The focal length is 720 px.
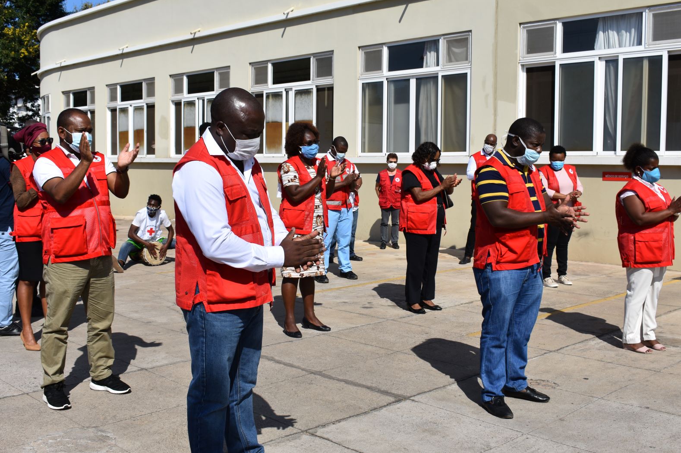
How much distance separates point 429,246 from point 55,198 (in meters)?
4.56

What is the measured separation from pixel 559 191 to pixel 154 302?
560 cm

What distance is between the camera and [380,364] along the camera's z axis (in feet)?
19.9

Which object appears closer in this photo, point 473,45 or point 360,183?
point 360,183

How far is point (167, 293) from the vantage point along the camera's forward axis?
30.9ft

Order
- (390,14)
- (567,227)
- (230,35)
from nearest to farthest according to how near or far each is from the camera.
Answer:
1. (567,227)
2. (390,14)
3. (230,35)

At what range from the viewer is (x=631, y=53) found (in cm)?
1163

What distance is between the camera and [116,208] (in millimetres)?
22106

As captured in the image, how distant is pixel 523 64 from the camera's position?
1271 cm

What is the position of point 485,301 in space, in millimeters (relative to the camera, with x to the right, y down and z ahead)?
(1002, 515, 4993)

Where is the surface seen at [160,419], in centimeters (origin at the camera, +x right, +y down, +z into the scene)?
(-118, 126, 471)

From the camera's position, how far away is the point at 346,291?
957cm

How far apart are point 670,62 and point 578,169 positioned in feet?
7.02

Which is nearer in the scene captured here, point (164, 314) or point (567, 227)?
point (567, 227)

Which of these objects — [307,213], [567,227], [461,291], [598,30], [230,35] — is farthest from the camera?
[230,35]

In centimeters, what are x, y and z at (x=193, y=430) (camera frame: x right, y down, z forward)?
(-69, 96, 339)

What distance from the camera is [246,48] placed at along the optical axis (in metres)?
17.6

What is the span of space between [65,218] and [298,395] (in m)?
2.06

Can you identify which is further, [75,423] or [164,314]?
[164,314]

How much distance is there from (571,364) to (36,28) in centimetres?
3581

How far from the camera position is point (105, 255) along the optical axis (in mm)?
5143

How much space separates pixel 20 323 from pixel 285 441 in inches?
161

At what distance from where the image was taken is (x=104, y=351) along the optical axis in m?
5.26
